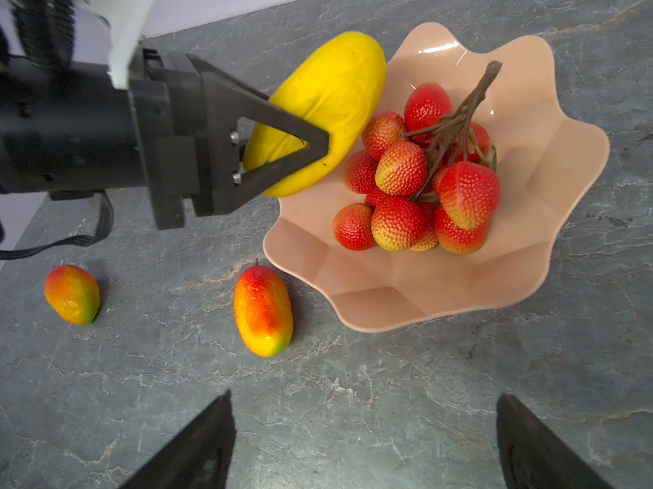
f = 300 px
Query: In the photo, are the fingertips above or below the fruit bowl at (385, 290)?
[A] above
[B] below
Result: [B]
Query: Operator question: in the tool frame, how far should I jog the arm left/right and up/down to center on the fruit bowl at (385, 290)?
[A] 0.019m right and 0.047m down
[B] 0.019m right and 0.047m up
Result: [A]
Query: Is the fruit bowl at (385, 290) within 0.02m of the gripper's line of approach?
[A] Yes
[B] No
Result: [B]
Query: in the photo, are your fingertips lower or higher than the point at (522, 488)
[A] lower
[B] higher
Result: [B]
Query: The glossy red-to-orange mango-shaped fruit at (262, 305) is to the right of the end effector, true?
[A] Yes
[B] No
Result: [B]
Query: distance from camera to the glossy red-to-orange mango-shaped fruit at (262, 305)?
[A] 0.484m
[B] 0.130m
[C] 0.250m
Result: [C]
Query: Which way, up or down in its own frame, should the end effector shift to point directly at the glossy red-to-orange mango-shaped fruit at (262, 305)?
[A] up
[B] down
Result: [B]
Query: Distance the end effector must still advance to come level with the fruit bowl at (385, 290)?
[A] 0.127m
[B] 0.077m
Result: [A]
